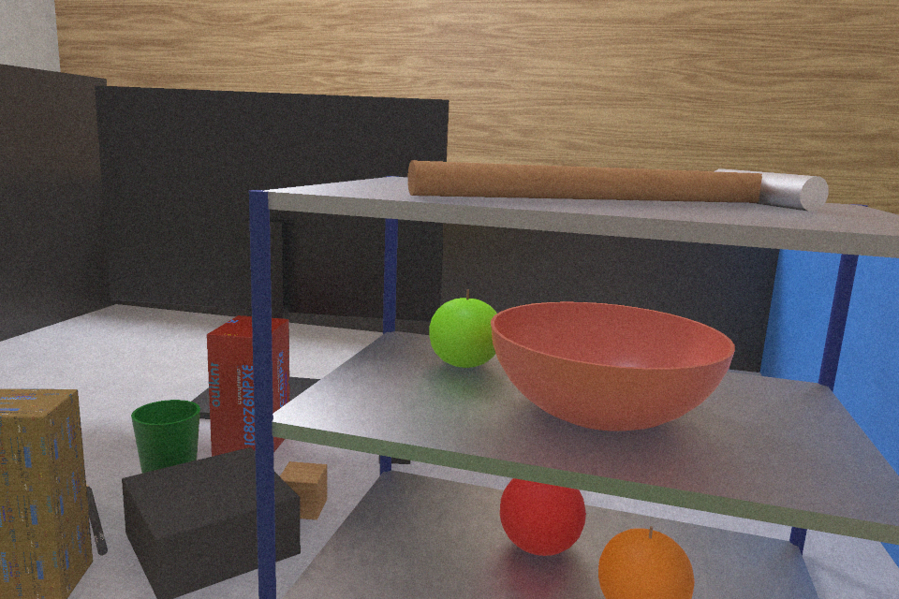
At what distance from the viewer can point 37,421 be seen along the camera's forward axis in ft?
1.742

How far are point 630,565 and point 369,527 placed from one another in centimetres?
27.0

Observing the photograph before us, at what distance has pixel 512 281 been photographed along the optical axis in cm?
133.2

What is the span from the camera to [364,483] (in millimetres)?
796

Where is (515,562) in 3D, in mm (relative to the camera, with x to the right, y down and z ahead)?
(63, 251, 638)

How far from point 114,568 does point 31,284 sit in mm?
891

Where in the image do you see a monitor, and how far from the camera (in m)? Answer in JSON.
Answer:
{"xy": [262, 142], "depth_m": 0.935}

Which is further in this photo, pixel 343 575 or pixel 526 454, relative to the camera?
pixel 343 575

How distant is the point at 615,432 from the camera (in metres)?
0.518

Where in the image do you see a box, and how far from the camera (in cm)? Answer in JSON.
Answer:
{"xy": [203, 521], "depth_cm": 59.3}

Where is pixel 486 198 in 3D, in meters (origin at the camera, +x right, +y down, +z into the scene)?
(0.027, -0.074, 0.493)

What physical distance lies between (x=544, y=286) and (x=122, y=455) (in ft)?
2.621

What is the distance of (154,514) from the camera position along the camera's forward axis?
0.601 meters

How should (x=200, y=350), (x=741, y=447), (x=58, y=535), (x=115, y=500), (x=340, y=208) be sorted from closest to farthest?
1. (x=340, y=208)
2. (x=741, y=447)
3. (x=58, y=535)
4. (x=115, y=500)
5. (x=200, y=350)

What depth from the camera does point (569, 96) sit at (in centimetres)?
275.5

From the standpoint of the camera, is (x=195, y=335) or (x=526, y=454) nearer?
(x=526, y=454)

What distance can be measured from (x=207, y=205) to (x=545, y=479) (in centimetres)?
70.2

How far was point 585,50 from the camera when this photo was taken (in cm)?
270.1

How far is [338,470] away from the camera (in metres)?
0.824
